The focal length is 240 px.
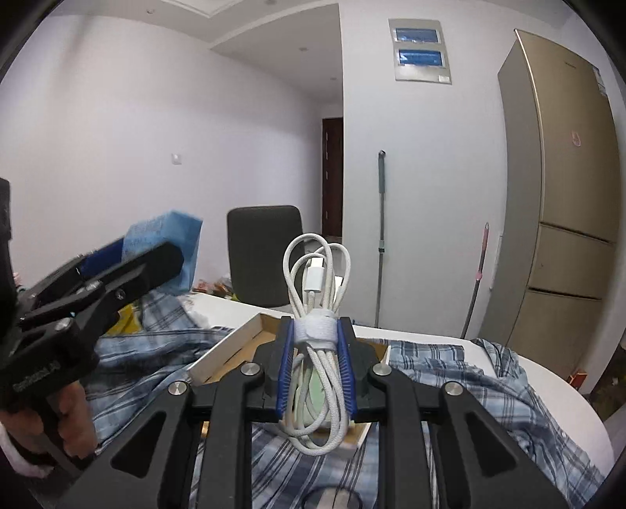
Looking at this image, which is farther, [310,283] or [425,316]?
[425,316]

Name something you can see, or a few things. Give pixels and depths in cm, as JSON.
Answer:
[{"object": "dark chair", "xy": [264, 255], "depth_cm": 114.1}, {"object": "mop", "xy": [382, 235], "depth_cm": 132.7}, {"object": "white counter", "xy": [430, 337], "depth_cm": 42.7}, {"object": "crumpled plaid shirt", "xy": [489, 392], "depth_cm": 22.4}]

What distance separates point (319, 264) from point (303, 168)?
11.993 ft

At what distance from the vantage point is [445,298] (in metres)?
1.262

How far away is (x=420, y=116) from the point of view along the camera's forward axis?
1042 millimetres

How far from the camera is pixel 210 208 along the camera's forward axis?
2.021 meters

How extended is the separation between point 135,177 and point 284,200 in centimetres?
208.4

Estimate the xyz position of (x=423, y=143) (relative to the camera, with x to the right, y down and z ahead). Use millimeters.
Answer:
(602, -636, 1086)

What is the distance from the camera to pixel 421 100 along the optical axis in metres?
1.003

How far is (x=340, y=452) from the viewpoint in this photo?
0.198m

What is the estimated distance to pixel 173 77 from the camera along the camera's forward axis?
1.260 metres

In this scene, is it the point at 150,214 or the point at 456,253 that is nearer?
the point at 456,253

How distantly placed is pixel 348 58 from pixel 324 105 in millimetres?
3018

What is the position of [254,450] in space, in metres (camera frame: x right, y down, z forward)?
(-0.067, 0.220, 0.211)

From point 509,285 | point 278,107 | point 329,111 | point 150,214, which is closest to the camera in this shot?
point 509,285

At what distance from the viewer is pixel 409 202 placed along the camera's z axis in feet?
4.009

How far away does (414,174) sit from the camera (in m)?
1.164

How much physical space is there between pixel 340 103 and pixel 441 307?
12.396ft
